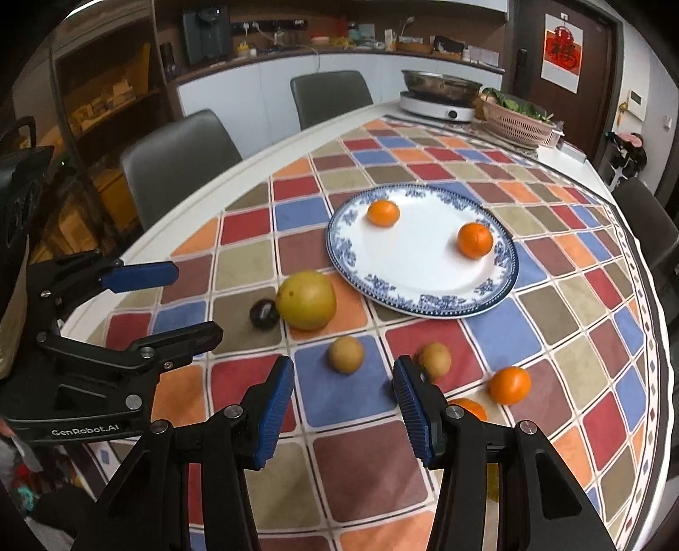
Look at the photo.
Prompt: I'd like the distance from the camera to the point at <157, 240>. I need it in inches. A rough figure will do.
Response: 13 inches from the camera.

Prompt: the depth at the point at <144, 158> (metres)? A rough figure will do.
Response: Depth: 0.53 metres.

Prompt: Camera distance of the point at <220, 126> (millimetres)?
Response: It's 657 millimetres away.

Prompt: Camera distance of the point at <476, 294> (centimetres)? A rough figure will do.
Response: Estimated at 22 centimetres.

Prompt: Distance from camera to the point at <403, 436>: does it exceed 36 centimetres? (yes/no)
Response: No.

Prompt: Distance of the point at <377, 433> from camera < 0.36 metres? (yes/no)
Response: Yes.

